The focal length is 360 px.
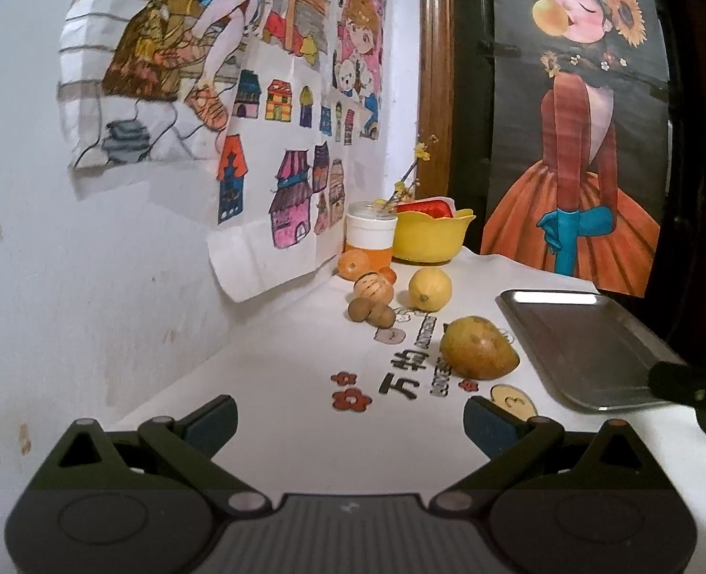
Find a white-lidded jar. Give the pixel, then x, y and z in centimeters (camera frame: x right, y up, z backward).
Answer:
[370, 233], at (2.7, 8.5, -55.1)

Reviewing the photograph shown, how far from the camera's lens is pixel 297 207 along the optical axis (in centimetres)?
40.7

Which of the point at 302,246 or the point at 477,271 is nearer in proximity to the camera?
the point at 302,246

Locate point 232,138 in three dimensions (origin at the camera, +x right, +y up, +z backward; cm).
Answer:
(-10.8, 13.6, -28.7)

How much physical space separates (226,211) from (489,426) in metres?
0.28

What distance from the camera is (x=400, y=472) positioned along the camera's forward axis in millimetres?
196

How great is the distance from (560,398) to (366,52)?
62.3 cm

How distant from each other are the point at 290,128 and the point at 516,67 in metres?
0.83

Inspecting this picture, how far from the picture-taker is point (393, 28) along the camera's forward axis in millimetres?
671

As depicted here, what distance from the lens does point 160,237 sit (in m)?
0.24

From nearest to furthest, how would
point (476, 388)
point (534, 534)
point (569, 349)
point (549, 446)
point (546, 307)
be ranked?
point (534, 534)
point (549, 446)
point (476, 388)
point (569, 349)
point (546, 307)

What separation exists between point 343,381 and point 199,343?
0.433 ft

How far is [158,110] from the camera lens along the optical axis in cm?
20.4

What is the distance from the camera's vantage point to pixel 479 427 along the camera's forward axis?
0.396 ft

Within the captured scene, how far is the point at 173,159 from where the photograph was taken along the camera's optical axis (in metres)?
0.23

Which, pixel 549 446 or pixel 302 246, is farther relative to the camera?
pixel 302 246

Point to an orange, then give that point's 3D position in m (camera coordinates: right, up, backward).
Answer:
(353,264), at (0.001, 0.035, -0.535)

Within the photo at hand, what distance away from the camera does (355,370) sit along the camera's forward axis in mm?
305

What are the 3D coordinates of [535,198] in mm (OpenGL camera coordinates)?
(522, 263, -900)
